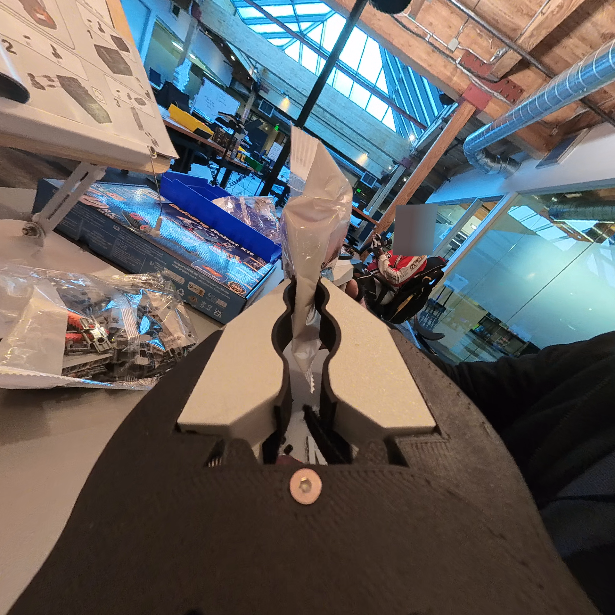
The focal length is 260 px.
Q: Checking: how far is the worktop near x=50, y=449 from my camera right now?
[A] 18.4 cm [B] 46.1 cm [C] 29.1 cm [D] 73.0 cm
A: A
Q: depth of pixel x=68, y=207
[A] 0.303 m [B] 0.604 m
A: A
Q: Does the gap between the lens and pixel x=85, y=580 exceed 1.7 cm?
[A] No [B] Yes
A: B
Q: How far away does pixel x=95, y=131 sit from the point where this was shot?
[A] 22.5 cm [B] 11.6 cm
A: A
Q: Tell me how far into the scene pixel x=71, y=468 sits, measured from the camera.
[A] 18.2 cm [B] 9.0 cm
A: A
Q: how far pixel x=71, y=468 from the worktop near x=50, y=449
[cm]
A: 2.1 cm
